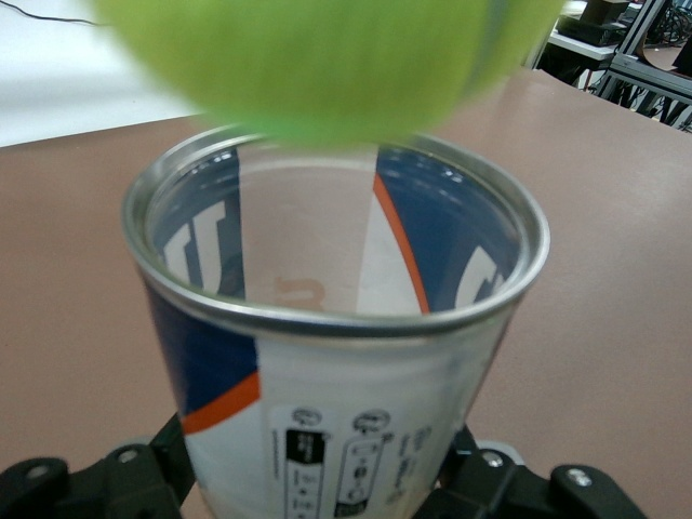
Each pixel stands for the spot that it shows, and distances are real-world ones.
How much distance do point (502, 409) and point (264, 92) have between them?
265 mm

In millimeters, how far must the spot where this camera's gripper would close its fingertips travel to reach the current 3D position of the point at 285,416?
86

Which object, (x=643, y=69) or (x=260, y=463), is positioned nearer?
(x=260, y=463)

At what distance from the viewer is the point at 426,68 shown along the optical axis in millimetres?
107

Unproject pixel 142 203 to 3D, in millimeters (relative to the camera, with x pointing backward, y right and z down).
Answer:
(-108, -54, -16)

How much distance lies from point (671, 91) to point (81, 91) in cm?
152.6

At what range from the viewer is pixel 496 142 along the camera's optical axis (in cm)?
63.2

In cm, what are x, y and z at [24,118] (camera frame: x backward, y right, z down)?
(-49.0, -38.3, -17.2)

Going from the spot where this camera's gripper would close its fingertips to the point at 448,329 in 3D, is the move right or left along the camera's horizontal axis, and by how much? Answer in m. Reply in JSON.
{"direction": "right", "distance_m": 0.029}

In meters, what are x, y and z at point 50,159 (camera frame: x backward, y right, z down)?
(-0.426, -0.307, -0.107)

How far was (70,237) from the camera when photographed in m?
0.348

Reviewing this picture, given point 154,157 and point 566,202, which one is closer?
point 154,157

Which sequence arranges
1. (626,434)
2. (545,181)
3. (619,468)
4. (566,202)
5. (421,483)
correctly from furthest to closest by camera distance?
1. (545,181)
2. (566,202)
3. (626,434)
4. (619,468)
5. (421,483)

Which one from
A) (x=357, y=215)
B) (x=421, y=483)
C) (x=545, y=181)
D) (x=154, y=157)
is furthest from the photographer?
(x=545, y=181)

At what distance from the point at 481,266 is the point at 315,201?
63mm

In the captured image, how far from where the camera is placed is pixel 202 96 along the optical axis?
10.8 cm

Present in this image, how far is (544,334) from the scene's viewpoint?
0.348 m

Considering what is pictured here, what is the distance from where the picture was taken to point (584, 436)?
11.12 inches

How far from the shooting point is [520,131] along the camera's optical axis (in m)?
0.681

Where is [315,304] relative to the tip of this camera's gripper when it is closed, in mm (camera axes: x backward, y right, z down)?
(-10, -4, -46)

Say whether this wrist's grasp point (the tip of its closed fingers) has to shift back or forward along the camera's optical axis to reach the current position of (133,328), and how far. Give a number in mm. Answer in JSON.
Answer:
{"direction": "forward", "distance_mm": 127}

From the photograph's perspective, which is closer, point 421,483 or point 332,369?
point 332,369

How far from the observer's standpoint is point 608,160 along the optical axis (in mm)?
648

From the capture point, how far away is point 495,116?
2.345 feet

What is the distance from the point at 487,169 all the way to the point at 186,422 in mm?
110

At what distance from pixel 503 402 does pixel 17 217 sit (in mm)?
420

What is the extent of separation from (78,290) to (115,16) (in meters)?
0.266
